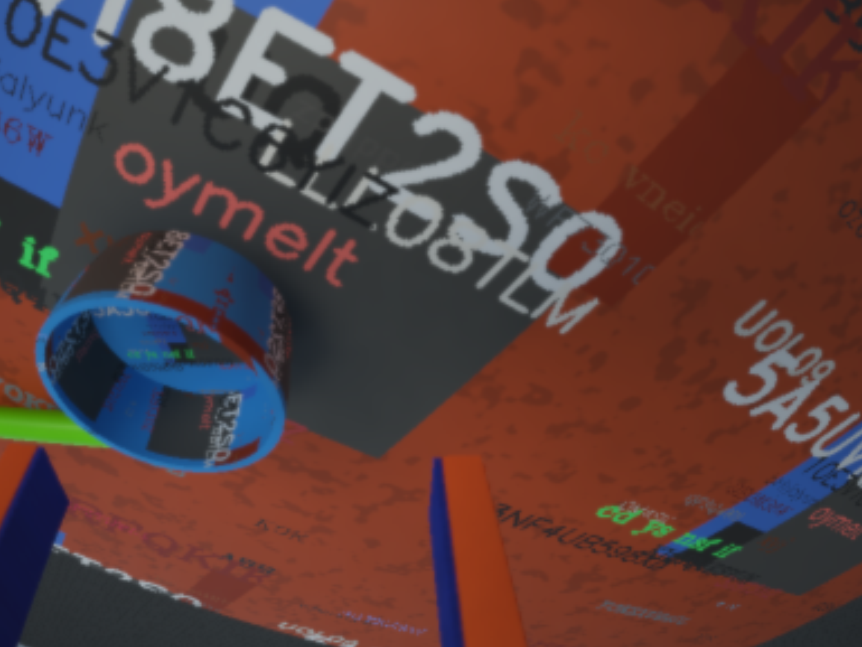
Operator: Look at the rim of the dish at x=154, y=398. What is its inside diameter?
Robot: 0.055 m
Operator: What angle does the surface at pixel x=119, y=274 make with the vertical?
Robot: 4 degrees
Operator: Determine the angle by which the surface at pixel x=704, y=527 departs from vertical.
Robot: 90 degrees
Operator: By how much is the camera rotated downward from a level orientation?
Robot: 46 degrees
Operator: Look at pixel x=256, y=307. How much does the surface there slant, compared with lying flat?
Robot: 84 degrees
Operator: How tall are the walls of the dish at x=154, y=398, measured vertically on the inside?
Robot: 0.023 m
